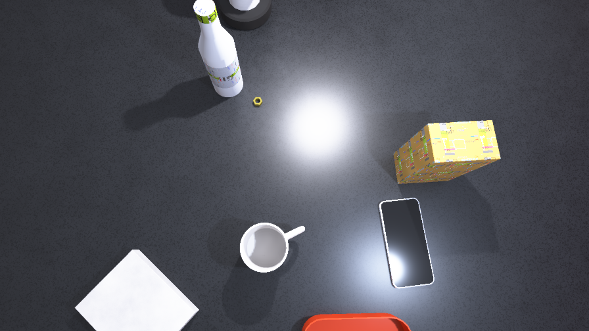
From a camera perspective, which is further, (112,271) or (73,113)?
(73,113)

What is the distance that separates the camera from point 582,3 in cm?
79.2

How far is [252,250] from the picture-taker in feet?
2.059

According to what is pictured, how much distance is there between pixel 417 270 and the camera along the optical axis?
0.627m

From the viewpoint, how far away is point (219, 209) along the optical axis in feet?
2.123

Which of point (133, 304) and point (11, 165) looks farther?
point (11, 165)

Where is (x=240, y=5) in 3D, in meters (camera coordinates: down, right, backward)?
(-0.324, -0.110, -0.698)

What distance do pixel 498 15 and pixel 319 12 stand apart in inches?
15.92

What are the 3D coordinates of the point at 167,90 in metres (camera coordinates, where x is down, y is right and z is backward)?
(-0.153, -0.258, -0.701)

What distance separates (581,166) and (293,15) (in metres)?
0.670

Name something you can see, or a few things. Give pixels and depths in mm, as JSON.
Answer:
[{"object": "bottle", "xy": [217, 50], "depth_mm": 552}, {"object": "phone", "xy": [405, 243], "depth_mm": 637}, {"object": "mug", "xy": [265, 246], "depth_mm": 630}, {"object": "box", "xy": [446, 152], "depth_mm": 514}]

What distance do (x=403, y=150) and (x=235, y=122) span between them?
32.8cm

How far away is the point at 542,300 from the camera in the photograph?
0.630m

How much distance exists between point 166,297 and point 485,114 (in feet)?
2.313

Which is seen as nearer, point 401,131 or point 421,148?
point 421,148

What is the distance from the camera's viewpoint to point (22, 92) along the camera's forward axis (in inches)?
27.07

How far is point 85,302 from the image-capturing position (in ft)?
1.876

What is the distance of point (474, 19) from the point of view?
30.31 inches
